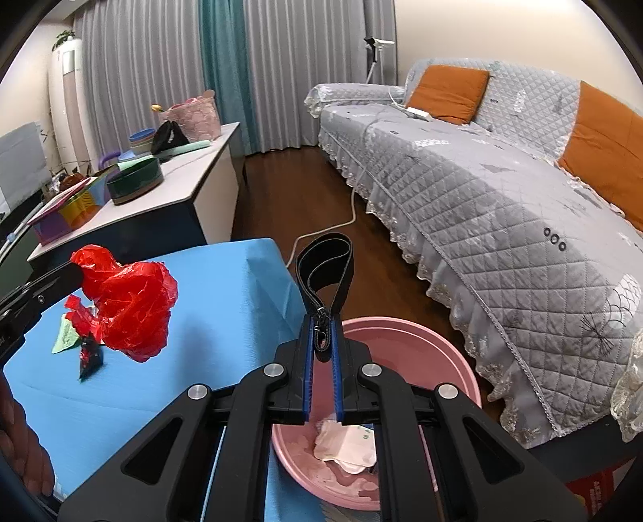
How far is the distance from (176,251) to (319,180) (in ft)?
3.87

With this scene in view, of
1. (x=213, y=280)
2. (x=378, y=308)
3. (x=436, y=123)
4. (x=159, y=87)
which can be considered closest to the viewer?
(x=213, y=280)

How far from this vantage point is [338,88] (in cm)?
137.7

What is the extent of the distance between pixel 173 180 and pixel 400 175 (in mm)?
606

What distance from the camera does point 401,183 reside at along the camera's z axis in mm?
674

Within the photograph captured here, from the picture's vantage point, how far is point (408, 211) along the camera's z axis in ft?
2.22

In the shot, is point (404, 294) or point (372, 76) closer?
point (404, 294)

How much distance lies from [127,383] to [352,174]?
109.8 cm

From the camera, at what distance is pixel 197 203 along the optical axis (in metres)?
0.41

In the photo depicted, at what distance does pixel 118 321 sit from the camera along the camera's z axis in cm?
11.9

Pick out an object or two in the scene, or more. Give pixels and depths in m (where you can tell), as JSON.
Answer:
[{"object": "white cable", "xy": [353, 212]}, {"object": "pink basin", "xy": [422, 353], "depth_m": 0.315}]

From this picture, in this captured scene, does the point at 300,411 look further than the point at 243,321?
No

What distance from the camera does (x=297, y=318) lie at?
518 mm

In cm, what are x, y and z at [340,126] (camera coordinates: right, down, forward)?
(9.5, -69.1, 110.8)

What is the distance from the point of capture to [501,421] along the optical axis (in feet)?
1.14

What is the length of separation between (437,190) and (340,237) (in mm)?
484

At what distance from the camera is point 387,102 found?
1467mm

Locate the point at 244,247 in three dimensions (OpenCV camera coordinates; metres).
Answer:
(-0.134, -0.028, 0.416)
